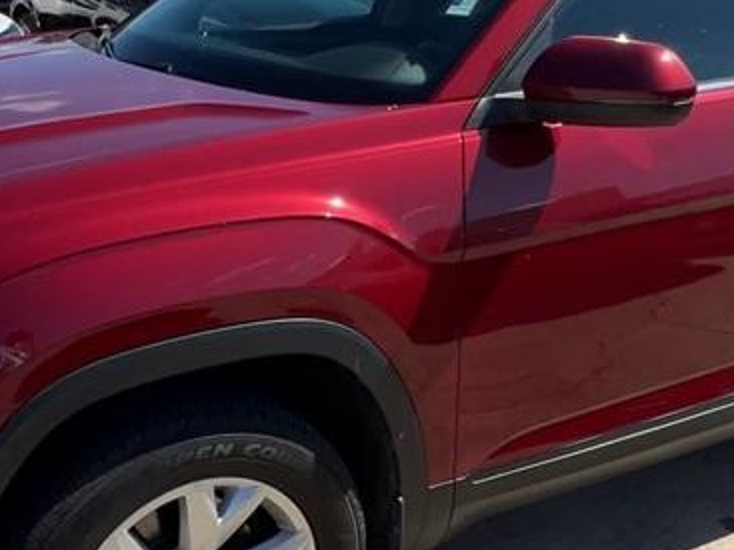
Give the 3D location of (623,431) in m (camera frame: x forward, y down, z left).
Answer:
(2.98, 0.38, -0.62)

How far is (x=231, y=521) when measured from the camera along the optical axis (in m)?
2.40

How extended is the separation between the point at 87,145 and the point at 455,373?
89cm

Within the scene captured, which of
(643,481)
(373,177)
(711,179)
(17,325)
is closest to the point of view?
(17,325)

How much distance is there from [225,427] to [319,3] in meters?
1.37

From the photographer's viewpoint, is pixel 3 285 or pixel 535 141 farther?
pixel 535 141

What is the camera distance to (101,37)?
3.65 m

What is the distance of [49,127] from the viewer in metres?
2.53

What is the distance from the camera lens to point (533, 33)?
8.99 ft

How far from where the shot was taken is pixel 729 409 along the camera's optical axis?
3.20 metres

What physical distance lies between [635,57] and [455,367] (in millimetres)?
733

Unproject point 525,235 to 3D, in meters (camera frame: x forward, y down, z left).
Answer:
(2.63, -0.08, -0.34)

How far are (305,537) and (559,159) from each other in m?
0.97

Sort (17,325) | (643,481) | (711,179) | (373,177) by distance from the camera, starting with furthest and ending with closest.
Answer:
(643,481) → (711,179) → (373,177) → (17,325)

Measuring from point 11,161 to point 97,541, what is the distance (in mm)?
724

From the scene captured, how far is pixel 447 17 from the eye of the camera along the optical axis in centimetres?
287

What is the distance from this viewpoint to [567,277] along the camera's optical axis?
272 centimetres

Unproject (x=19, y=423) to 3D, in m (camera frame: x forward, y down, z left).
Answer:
(2.10, 0.25, 0.59)

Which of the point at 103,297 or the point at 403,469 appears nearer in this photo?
the point at 103,297

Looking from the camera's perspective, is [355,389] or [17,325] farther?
[355,389]

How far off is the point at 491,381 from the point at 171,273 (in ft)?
2.69

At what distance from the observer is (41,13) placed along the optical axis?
988cm

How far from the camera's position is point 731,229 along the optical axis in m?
2.99
